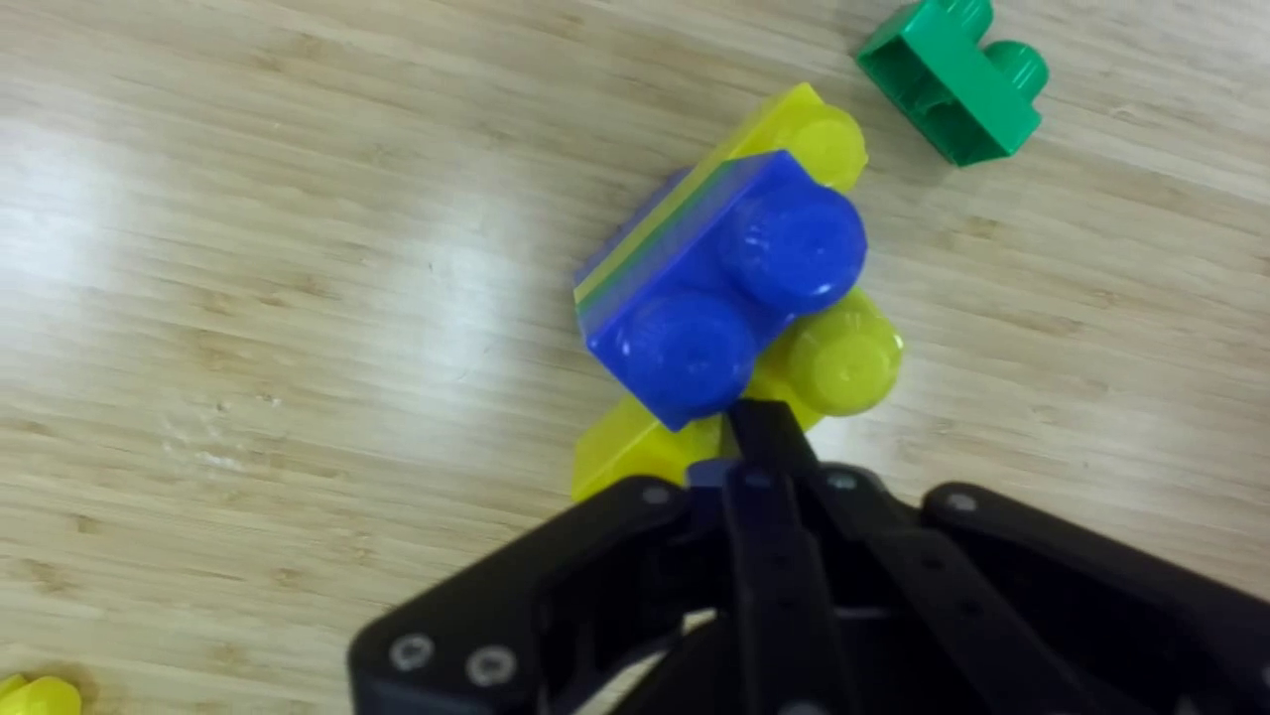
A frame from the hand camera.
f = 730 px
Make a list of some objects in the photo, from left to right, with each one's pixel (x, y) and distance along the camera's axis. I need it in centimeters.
blue toy block: [684, 323]; 15.4 cm
yellow toy block: [823, 138]; 17.6 cm
yellow toy block: [841, 359]; 16.9 cm
green toy block: [973, 104]; 25.3 cm

